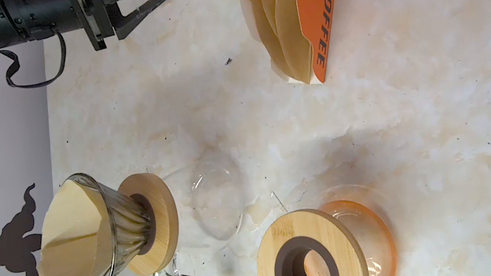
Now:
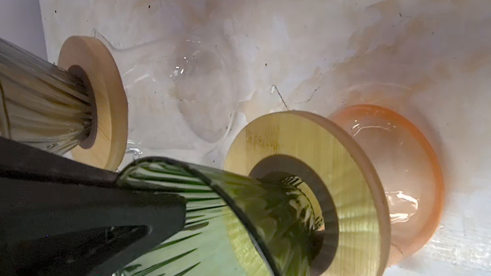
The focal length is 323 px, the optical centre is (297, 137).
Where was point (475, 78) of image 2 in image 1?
[401, 179]
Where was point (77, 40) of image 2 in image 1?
[139, 175]
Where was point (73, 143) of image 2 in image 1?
[137, 251]
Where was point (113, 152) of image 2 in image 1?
[167, 253]
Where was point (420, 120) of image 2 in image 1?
[374, 207]
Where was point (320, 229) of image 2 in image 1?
out of view
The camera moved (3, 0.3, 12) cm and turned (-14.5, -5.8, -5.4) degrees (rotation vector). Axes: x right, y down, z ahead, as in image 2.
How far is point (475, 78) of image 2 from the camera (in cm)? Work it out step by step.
Match in image 1: (401, 179)
Lens distortion: small
Corrected for the turn = (401, 179) rotated by (14.5, 5.8, 5.4) degrees = (437, 108)
Parallax in x = 437 - 475 = -38 px
Pixels from centre = 437 - 297 = 140 px
Depth = (focal length × move right - pixels from centre × move ahead) / parallax = (323 × 3 - 140 × 12) / (-38) = (969 - 1680) / (-38) = -711 / (-38) = 18.7 cm
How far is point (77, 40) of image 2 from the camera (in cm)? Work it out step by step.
Match in image 1: (139, 175)
Lens distortion: small, but non-square pixels can throw off triangulation
Depth by eye ≈ 23.7 cm
